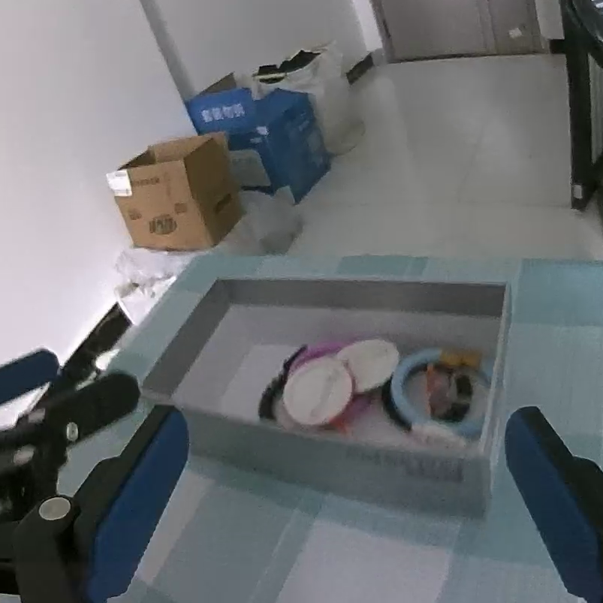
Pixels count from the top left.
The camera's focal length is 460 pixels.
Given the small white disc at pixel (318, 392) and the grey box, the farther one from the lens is the grey box.
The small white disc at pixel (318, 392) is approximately 4.0cm in width.
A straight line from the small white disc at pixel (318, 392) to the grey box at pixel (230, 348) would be 8.4cm long.
